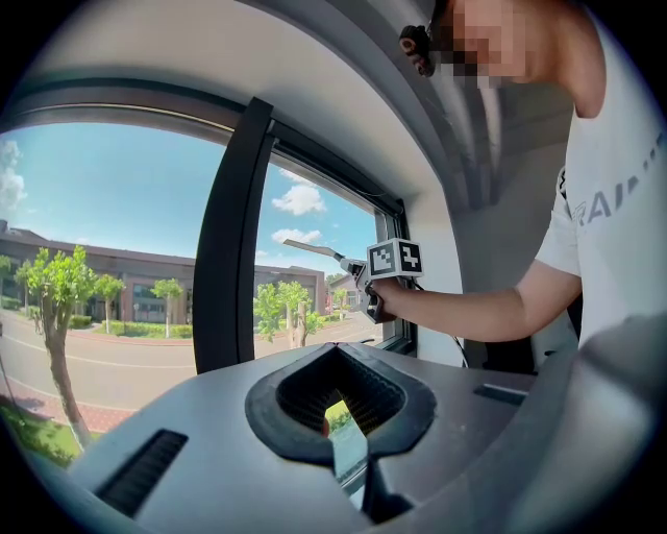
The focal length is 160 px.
<question>Which one is farther, camera-wise: the surface at (378, 170) or the surface at (254, 240)?</question>
<answer>The surface at (378, 170).</answer>
<question>Guess how far the surface at (231, 203) is from the lens. A rough figure will do.</question>
<answer>About 29 cm.</answer>
<question>Tell me the distance from the viewpoint to the surface at (428, 129). A rough figure will do.</question>
<answer>About 63 cm.</answer>
<question>What's the camera depth reading for the surface at (243, 337)? A rough figure will do.</question>
<answer>About 28 cm.</answer>
